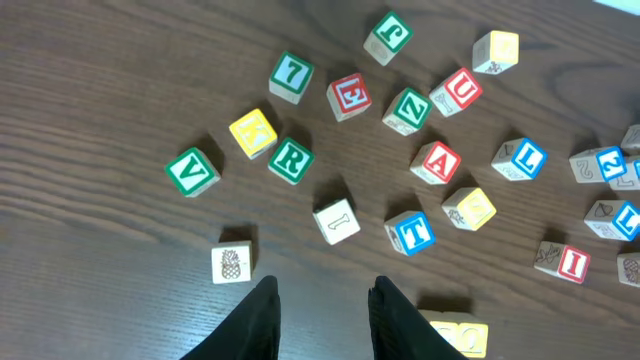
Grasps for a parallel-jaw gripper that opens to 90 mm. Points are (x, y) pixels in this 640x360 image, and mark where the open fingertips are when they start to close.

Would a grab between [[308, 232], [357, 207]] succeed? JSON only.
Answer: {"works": true}

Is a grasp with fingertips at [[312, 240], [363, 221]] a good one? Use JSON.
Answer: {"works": true}

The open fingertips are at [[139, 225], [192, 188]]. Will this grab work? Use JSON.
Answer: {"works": false, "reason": "finger_hits_object"}

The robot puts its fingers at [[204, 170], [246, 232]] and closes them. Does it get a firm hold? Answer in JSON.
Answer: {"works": false, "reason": "finger_hits_object"}

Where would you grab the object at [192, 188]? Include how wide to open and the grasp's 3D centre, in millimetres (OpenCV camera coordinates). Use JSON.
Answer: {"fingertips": [[171, 192], [222, 156]], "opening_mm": 54, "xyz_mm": [-110, -6, 286]}

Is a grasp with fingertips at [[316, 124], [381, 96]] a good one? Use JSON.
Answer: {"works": true}

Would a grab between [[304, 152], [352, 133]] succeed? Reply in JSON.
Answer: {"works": false, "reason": "slips"}

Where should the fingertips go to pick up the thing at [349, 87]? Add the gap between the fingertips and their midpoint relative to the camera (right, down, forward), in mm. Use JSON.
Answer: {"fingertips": [[314, 126], [378, 84]], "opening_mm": 76, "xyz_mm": [24, -72, 309]}

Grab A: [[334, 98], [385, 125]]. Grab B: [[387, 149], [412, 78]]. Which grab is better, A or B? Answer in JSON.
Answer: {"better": "B", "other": "finger_hits_object"}

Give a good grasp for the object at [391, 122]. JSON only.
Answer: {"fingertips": [[380, 100], [424, 129]]}

